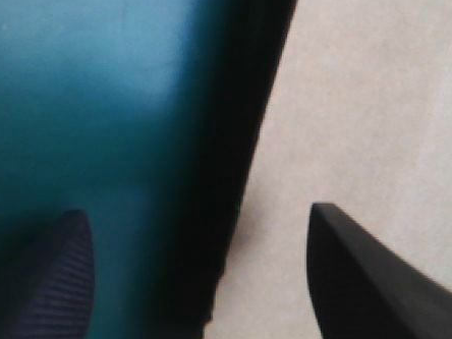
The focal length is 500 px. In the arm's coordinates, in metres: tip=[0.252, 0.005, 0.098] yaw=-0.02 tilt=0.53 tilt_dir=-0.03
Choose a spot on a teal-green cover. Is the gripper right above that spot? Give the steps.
Teal-green cover: pixel (27, 45)
Where the gripper would land: (160, 203)
Error right in the picture ~ -0.028 m
Error up in the picture ~ 0.047 m
Picture right, in the arm's axes = (cos(yaw), sin(yaw)) = (cos(-0.02), sin(-0.02)) = (1.000, -0.020)
Picture up, in the arm's axes = (-sin(yaw), cos(yaw)) = (0.020, 1.000)
Move = error right * picture right + error up * picture up = -0.028 * (1.000, -0.020) + 0.047 * (0.020, 1.000) = (-0.027, 0.048) m
Goal = tip + move = (0.252, 0.005) + (-0.027, 0.048) = (0.225, 0.053) m
Length of the move = sqrt((-0.027)**2 + 0.048**2) = 0.055 m
Lined up (within 0.02 m)? 0.055 >= 0.02, so no
